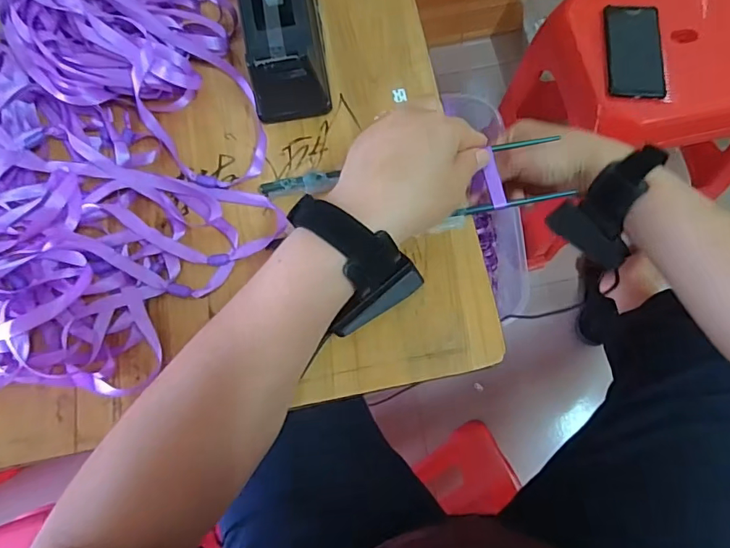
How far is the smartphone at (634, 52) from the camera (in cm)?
68.6
